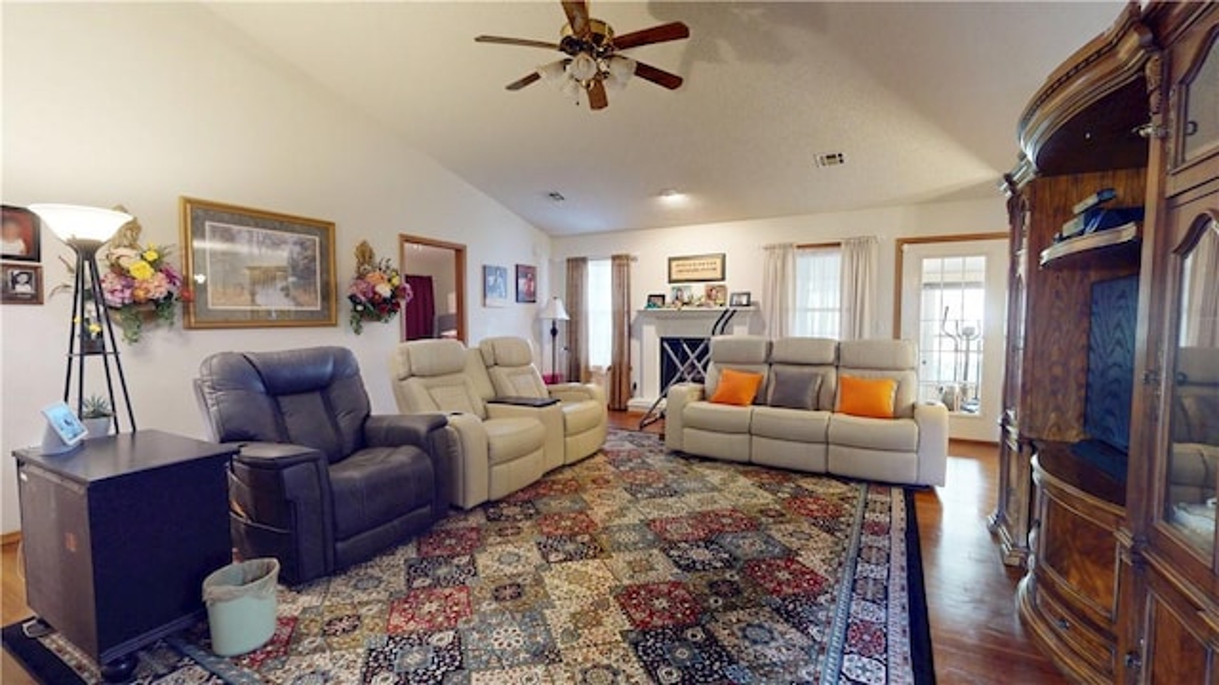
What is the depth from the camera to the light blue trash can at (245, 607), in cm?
179.9
